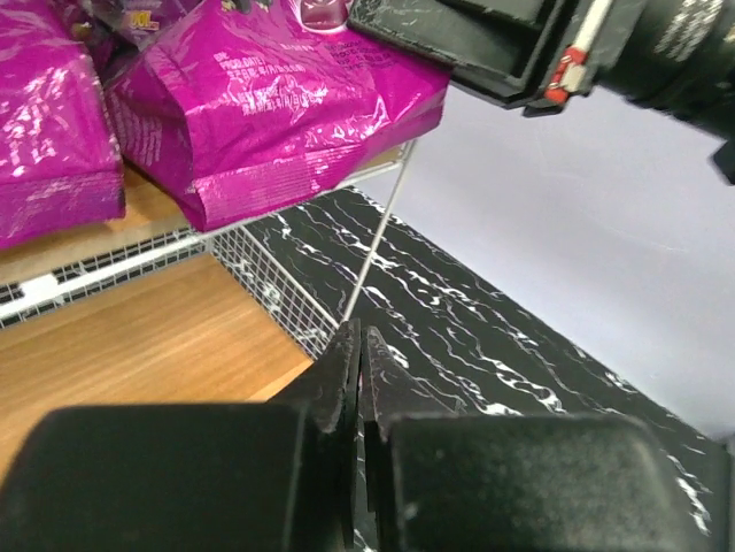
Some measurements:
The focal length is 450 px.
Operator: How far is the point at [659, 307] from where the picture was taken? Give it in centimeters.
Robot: 55.2
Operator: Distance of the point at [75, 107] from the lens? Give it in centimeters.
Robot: 12.3
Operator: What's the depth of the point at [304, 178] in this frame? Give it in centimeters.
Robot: 16.7
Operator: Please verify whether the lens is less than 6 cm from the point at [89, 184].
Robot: Nope.
